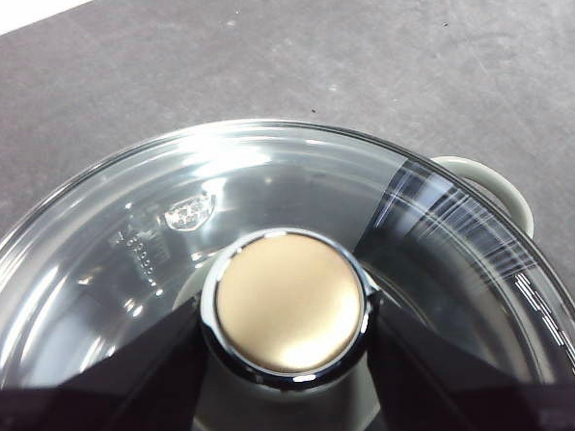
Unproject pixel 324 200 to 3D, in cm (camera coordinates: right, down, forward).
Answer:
(2.0, -0.8, 23.4)

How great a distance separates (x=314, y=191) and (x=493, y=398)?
0.551 feet

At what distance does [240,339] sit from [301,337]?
0.052 ft

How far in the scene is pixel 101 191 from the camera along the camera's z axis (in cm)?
20.7

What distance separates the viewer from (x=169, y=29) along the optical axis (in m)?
0.497

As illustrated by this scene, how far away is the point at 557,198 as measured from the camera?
15.45 inches

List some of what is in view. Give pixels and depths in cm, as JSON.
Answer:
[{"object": "lid", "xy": [165, 233], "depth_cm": 22.0}]

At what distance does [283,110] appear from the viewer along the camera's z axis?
43.6 cm

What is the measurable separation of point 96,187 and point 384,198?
0.467ft

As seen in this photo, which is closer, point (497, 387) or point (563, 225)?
point (497, 387)

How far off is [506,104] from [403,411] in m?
0.432

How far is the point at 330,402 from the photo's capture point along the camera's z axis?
12.5cm

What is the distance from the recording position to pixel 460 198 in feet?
0.713

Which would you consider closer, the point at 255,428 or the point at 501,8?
the point at 255,428

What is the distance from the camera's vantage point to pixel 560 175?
408 mm

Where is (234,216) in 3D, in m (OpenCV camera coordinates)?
(-0.028, 0.001, 0.229)

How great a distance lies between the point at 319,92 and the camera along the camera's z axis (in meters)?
0.455
